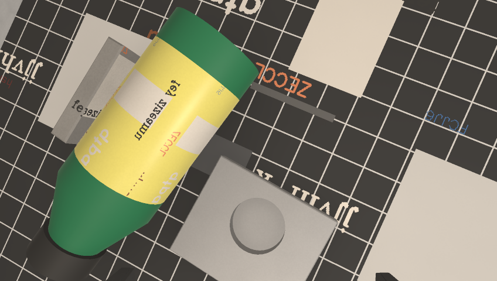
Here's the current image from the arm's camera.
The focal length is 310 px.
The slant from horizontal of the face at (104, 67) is 1°.
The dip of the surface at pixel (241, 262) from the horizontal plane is 0°.
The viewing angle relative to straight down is 10°.
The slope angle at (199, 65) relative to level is 24°.
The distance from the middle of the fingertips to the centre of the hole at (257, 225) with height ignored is 1 centimeter.
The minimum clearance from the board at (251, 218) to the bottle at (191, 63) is 1 centimeter.
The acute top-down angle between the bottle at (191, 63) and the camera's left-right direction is 53°.
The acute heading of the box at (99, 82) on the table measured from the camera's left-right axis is 58°.
